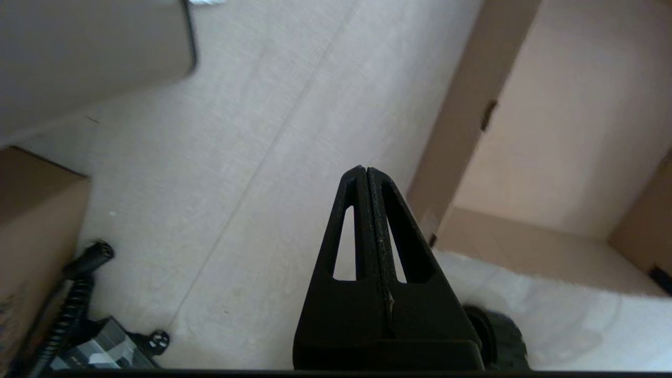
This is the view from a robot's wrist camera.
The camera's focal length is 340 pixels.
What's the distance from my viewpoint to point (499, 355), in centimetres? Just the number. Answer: 48.3
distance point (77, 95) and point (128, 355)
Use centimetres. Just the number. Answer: 54.2
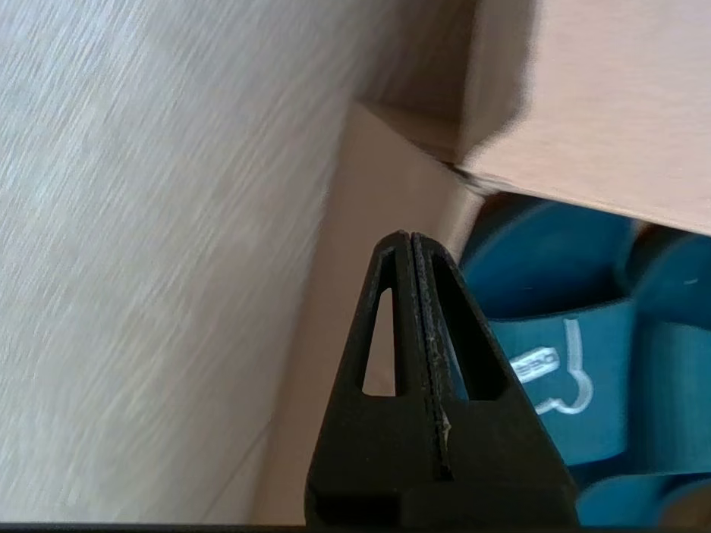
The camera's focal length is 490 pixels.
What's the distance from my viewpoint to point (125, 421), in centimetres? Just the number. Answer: 29.8
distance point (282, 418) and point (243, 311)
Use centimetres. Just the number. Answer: 7.4
